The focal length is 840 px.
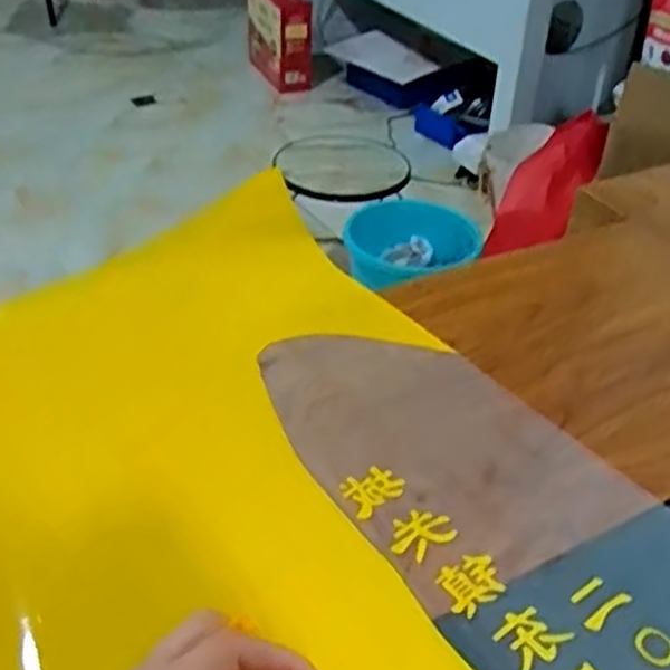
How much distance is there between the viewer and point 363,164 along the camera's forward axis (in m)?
1.69

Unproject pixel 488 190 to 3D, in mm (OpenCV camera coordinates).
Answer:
(364, -342, 1960)

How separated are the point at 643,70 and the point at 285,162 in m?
0.74

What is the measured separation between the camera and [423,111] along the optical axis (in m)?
2.62

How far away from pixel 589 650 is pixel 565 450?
0.13 m

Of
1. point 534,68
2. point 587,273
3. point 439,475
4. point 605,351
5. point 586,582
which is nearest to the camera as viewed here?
point 586,582

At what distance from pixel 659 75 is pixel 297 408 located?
125.3 cm

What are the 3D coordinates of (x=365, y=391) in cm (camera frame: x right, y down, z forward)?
(2.0, 3.6, 54.4)

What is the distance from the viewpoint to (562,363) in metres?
0.57

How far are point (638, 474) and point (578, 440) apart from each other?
0.128 ft

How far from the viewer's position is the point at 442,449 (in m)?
0.50

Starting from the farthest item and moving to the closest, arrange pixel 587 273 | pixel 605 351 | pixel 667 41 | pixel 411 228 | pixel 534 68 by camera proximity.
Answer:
pixel 534 68
pixel 411 228
pixel 667 41
pixel 587 273
pixel 605 351

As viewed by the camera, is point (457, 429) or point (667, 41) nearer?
point (457, 429)

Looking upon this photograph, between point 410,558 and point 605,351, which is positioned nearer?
point 410,558

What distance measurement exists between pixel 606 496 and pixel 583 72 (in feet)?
6.90

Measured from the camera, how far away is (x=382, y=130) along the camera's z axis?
272.6 cm

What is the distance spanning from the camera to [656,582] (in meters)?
0.43

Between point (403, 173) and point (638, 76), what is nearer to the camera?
point (638, 76)

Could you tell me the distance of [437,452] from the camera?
50.1 centimetres

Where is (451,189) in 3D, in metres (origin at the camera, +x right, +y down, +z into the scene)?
(0.332, -0.414, 2.356)

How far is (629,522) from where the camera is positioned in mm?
461

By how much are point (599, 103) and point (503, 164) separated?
665 millimetres

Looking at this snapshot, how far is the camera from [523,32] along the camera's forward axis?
2121mm
